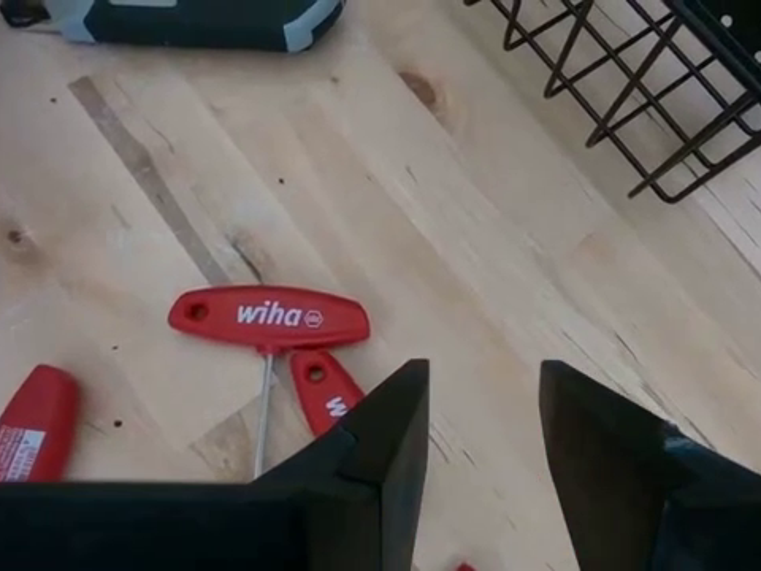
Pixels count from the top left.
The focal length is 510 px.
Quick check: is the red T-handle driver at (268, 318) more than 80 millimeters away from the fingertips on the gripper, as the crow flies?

yes

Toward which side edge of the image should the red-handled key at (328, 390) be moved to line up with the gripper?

right

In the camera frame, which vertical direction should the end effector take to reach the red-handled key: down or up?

down

